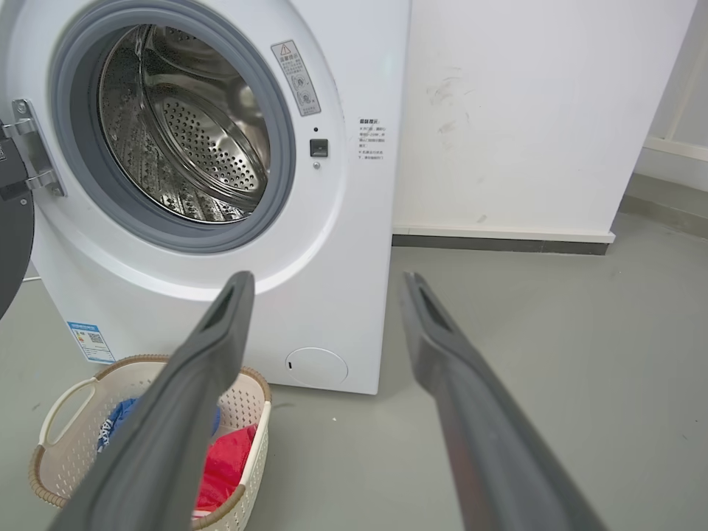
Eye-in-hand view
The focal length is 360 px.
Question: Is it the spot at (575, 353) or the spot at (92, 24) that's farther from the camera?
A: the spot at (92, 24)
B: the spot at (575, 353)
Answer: B

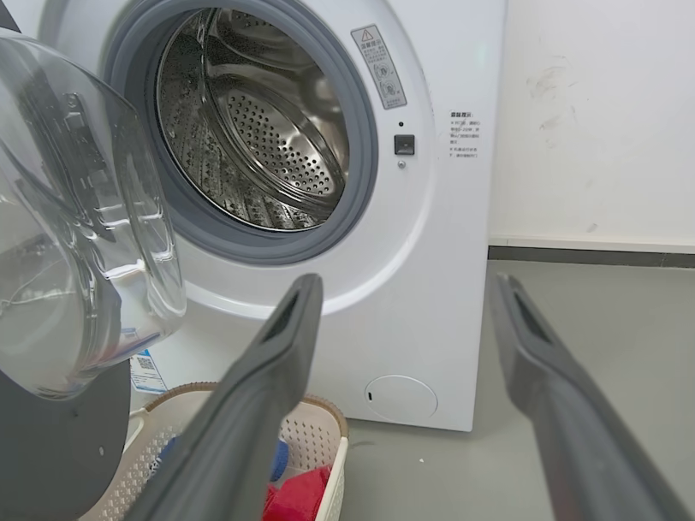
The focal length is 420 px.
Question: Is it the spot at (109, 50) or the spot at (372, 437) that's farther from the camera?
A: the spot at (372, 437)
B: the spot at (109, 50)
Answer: A

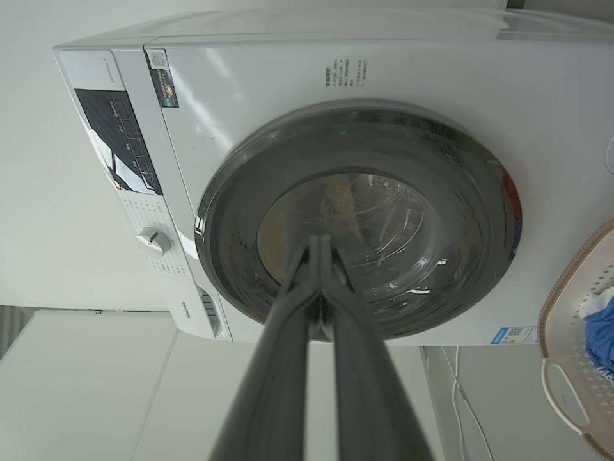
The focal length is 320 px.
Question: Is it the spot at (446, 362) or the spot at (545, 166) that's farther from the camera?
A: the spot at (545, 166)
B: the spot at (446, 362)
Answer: B

